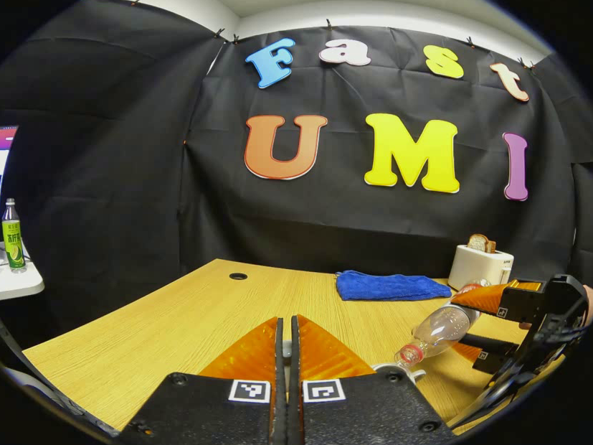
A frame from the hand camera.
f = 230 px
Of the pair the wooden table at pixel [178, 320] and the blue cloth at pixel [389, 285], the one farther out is the blue cloth.
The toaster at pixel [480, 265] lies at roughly 47 centimetres from the camera.
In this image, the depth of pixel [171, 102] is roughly 69 centimetres.
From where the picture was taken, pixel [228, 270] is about 64 centimetres away.
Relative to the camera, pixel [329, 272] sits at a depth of 74 centimetres.
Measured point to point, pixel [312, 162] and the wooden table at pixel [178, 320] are 66 centimetres apart.
